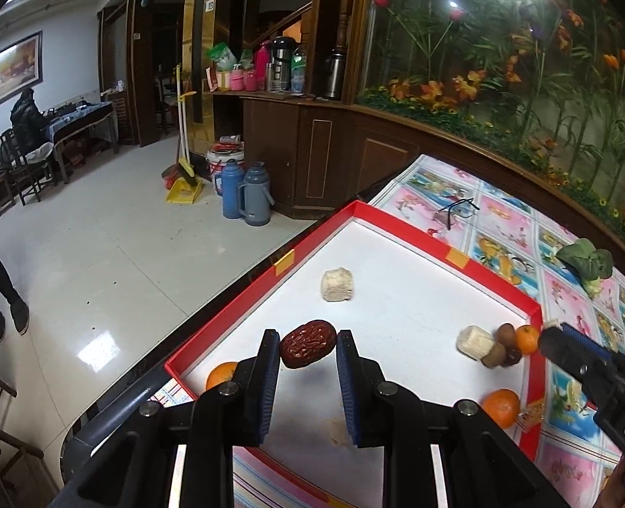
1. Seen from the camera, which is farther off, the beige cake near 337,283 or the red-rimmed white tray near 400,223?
the red-rimmed white tray
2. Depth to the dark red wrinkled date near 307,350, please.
approx. 11.1 cm
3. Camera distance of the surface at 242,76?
approx. 136.3 cm
